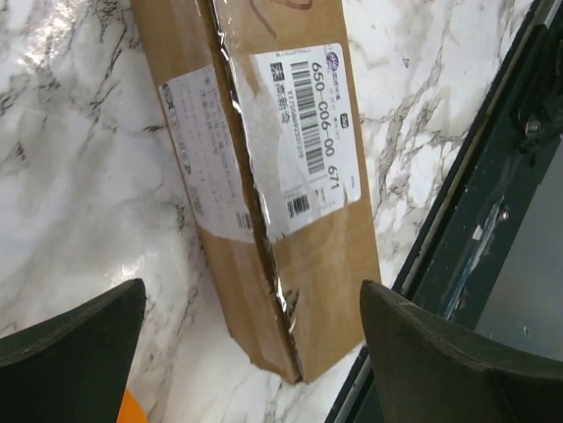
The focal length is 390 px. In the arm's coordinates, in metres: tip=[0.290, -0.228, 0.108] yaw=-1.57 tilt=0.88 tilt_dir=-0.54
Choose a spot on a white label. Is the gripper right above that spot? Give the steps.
White label: at (199, 130)
Spot straight below the gripper: (173, 252)
Gap right in the picture ≈ -0.002 m
Gap up in the picture ≈ 0.064 m
Picture right, in the arm's axes = (cos(yaw), sin(yaw)) = (cos(-1.57), sin(-1.57)) = (0.001, -1.000)
Picture up, in the arm's axes = (-sin(yaw), cos(yaw)) = (1.000, 0.001)
Move = gap right · picture right + gap up · picture up = -0.002 · (0.001, -1.000) + 0.064 · (1.000, 0.001) = (0.064, 0.002) m
Goal = tip + move = (0.290, -0.228) + (0.064, 0.002) = (0.354, -0.226) m
Distance to move = √(0.064² + 0.002²) = 0.064 m
Lined up (within 0.02 m)? 0.064 ≥ 0.02, so no
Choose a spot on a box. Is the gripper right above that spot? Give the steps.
Box: at (252, 74)
Spot straight below the gripper: (173, 252)
Gap right in the picture ≈ 0.009 m
Gap up in the picture ≈ 0.083 m
Picture right, in the arm's axes = (cos(yaw), sin(yaw)) = (cos(-1.57), sin(-1.57)) = (0.001, -1.000)
Picture up, in the arm's axes = (-sin(yaw), cos(yaw)) = (1.000, 0.001)
Move = gap right · picture right + gap up · picture up = 0.009 · (0.001, -1.000) + 0.083 · (1.000, 0.001) = (0.083, -0.009) m
Goal = tip + move = (0.290, -0.228) + (0.083, -0.009) = (0.373, -0.237) m
Distance to move = √(0.083² + (-0.009)²) = 0.083 m
Lined up (within 0.02 m)? 0.083 ≥ 0.02, so no
